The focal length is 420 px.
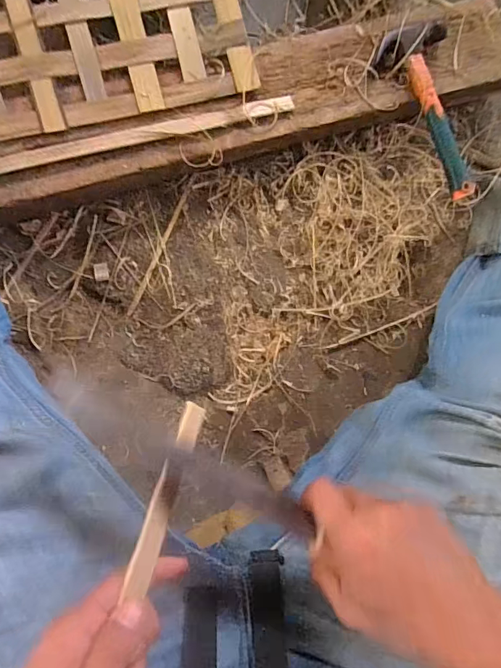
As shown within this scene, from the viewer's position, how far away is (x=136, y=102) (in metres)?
0.475

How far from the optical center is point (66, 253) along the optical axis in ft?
1.667

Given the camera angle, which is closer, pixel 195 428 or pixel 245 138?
pixel 195 428

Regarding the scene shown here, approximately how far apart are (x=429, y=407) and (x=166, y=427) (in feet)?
0.996

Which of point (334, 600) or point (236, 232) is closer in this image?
point (334, 600)

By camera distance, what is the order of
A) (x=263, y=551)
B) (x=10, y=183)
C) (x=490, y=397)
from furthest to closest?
1. (x=10, y=183)
2. (x=490, y=397)
3. (x=263, y=551)

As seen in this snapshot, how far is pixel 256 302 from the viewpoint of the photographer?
0.547 meters

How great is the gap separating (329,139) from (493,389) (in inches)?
14.22

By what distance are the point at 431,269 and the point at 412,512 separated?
0.412 m

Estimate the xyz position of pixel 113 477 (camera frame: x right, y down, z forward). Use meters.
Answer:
(-0.117, 0.122, 0.361)

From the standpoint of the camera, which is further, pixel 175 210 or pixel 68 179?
pixel 175 210

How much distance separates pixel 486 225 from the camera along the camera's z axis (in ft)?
1.799

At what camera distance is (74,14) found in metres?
0.453

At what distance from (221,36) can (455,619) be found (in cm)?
57.1

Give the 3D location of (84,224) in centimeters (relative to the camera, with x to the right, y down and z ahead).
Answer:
(-19.9, -13.1, 51.0)

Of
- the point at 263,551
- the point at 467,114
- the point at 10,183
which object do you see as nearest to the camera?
the point at 263,551

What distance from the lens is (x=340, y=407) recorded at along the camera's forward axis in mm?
559

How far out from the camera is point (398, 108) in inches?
21.03

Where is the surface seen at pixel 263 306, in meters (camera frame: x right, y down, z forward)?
(0.017, -0.035, 0.546)

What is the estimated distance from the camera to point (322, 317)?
55.5 cm

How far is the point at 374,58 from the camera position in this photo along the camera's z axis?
0.509 m

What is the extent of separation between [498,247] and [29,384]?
0.537m

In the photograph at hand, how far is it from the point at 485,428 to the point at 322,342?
0.719 feet
